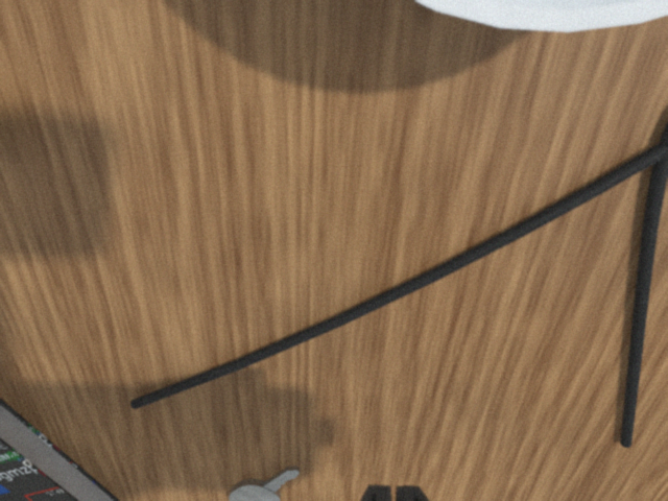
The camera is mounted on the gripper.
1. Say the depth of the key at pixel (263, 487). Give it in mm. Answer in a sentence.
I'd say 210 mm.
2. Tell me how far into the scene the spot at pixel (336, 430) sits, measured from the camera. Give it in mm. Tell me briefly.
Approximately 192 mm.
3. i need the depth for the spot at pixel (145, 358)
Give it in mm. Tell me briefly.
Approximately 173 mm.
4. I want to know how far the spot at pixel (113, 337) is from the camera. Give it in mm. Tell me briefly.
Approximately 168 mm.
5. Depth of the spot at pixel (190, 383) from the viewer? Give it in mm. Tell me briefly.
174 mm from the camera.
6. How far does the camera sit from the spot at pixel (618, 404)? Give it in mm. Tell me briefly.
179 mm or so.
7. What is the distance between the camera and the spot at pixel (63, 384)? Give it in mm. Answer in a sentence.
I'd estimate 182 mm.
8. How far away from the viewer does the spot at pixel (126, 358) sit? Give it in mm. Tell me briefly.
Roughly 174 mm.
